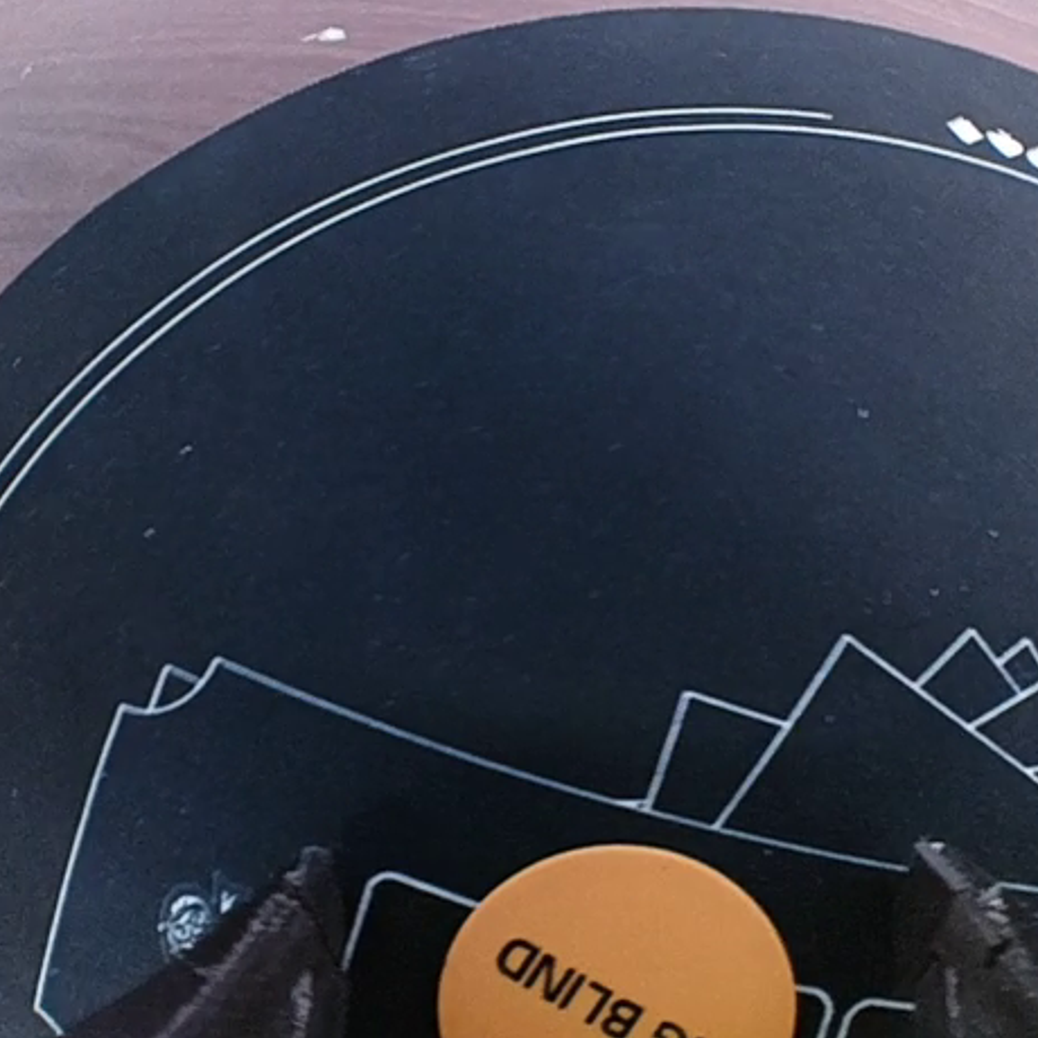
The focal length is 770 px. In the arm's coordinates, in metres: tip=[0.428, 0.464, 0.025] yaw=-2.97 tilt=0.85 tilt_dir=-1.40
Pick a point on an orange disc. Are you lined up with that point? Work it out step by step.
Orange disc: at (614, 939)
Going straight down, the gripper lands at: (626, 902)
Error right in the picture ≈ -0.002 m
Error up in the picture ≈ -0.006 m
Picture right, in the arm's axes = (cos(yaw), sin(yaw)) = (cos(-2.97), sin(-2.97)) = (-0.985, -0.171)
Picture up, in the arm's axes = (-sin(yaw), cos(yaw)) = (0.171, -0.985)
Move = error right × picture right + error up × picture up = -0.002 × (-0.985, -0.171) + (-0.006) × (0.171, -0.985) = (0.001, 0.006) m
New position = tip + move = (0.428, 0.464) + (0.001, 0.006) = (0.429, 0.470) m
Distance to move = √(0.001² + 0.006²) = 0.006 m
Lined up (within 0.02 m)? 0.006 < 0.02, so yes
